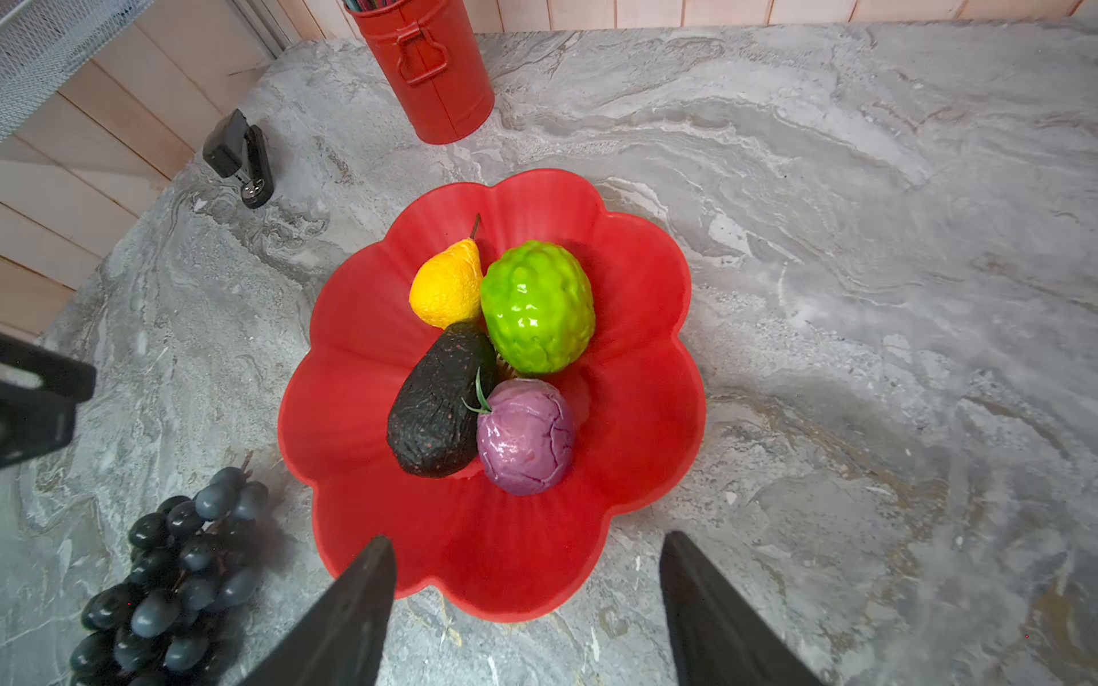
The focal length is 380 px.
the bumpy green ball, width
(Unit: centimeters) Leave out the unit. 6.1
How wide should I open the fingers to get around the purple fruit in centimeters? Leave out the unit. 5.0
From where this photo was taken, how far away is the red scalloped fruit bowl in centimeters? Leave out the unit. 19.5
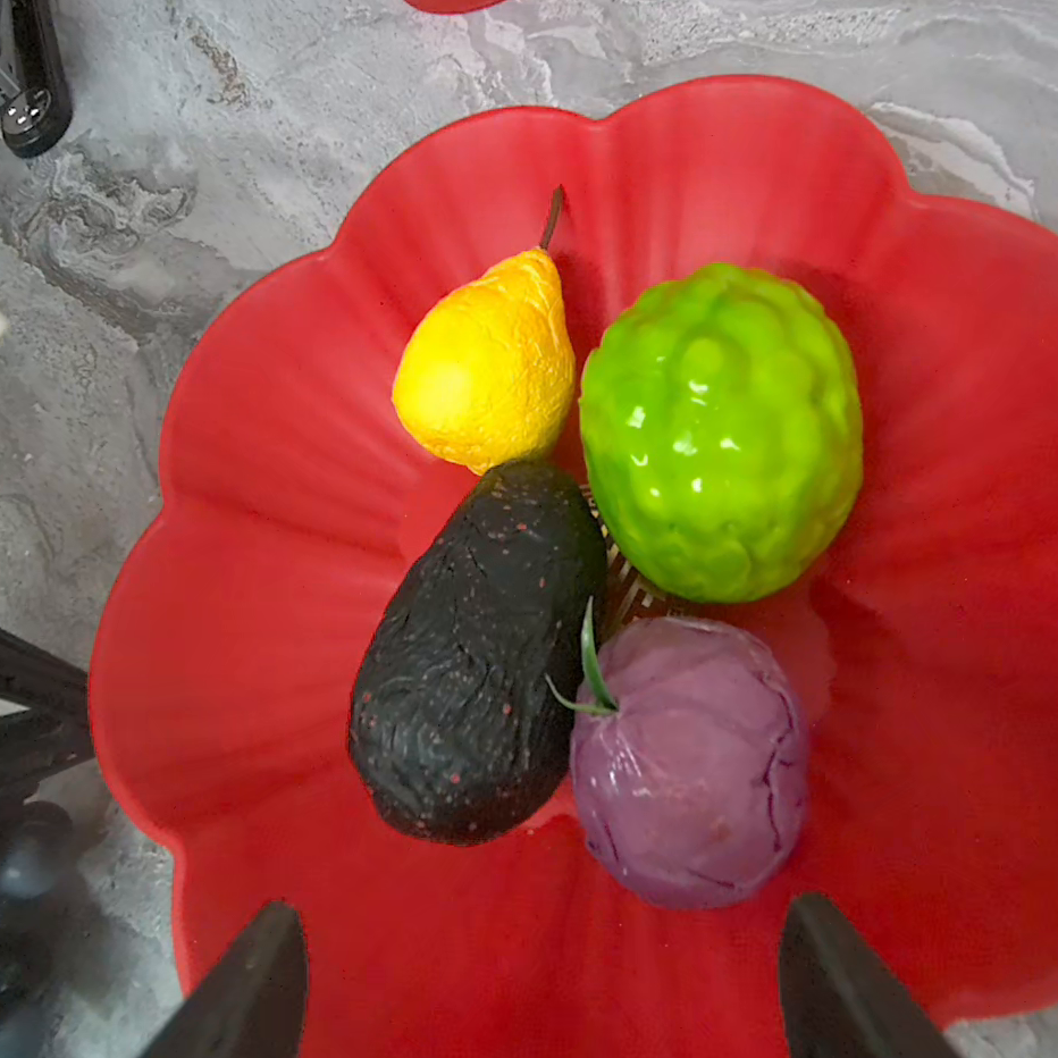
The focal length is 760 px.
From where this photo was taken, how far away is the bumpy green ball in centimeters? Leave out the unit. 15.4
